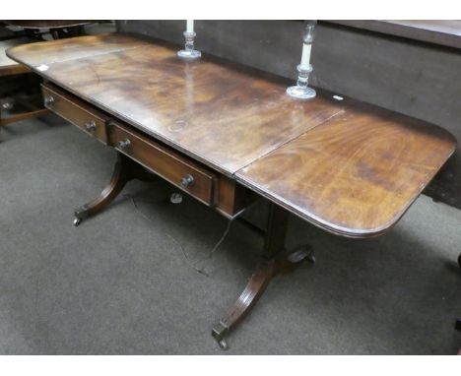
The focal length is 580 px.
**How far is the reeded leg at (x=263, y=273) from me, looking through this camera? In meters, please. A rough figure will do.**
2.06 m.

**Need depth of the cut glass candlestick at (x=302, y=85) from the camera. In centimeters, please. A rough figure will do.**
199 cm.

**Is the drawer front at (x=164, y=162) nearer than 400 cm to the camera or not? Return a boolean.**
True

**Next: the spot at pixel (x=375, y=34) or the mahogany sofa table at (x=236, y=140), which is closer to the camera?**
The mahogany sofa table at (x=236, y=140).

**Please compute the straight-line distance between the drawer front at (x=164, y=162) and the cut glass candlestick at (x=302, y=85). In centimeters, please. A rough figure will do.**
57 cm.

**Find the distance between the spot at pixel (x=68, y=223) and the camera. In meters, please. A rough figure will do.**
2.44 m.

